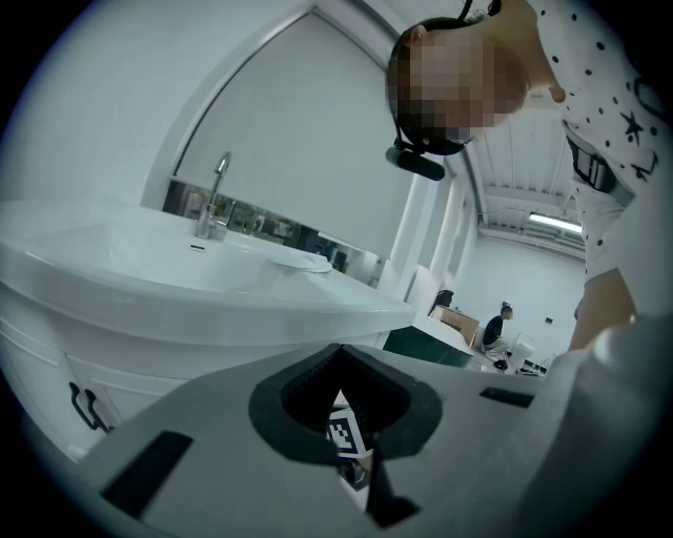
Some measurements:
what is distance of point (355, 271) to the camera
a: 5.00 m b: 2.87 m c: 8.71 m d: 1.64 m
d
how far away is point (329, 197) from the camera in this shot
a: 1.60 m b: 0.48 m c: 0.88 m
c
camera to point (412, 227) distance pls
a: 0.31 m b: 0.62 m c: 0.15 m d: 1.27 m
d
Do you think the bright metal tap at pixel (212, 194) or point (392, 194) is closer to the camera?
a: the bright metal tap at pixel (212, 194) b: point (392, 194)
a
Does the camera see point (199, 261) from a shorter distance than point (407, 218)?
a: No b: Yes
b
